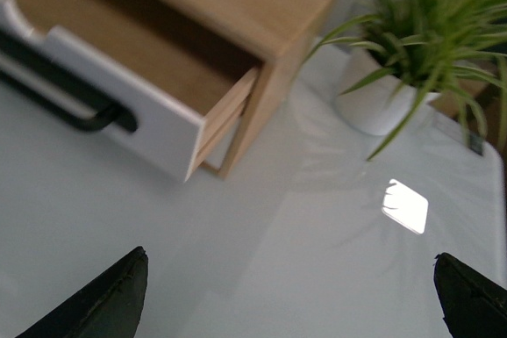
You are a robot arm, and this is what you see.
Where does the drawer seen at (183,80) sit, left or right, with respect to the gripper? left
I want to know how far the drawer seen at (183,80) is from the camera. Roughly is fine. 38 cm
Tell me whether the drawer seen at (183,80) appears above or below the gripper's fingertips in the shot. above
